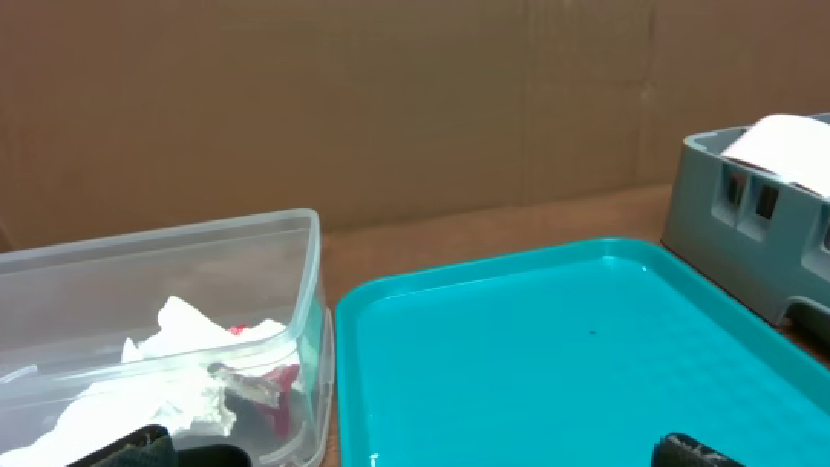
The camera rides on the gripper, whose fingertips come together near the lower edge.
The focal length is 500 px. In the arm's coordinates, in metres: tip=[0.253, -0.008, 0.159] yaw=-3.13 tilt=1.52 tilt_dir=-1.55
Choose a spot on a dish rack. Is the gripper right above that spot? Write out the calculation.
Dish rack: at (801, 251)
Going straight down, the gripper lands: below the picture
Error right in the picture: about 0.258 m
Error up in the picture: about 0.244 m
Picture right, in the arm's axes = (cos(yaw), sin(yaw)) = (cos(-3.13), sin(-3.13)) = (-1.000, -0.012)
Picture up, in the arm's axes = (-sin(yaw), cos(yaw)) = (0.012, -1.000)
Move = error right * picture right + error up * picture up = 0.258 * (-1.000, -0.012) + 0.244 * (0.012, -1.000) = (-0.255, -0.247) m
Target = tip + move = (0.253, -0.008) + (-0.255, -0.247) = (-0.002, -0.255) m
Length of the move = sqrt((-0.255)^2 + (-0.247)^2) = 0.355 m
Lined up (within 0.02 m)? 0.355 >= 0.02, so no
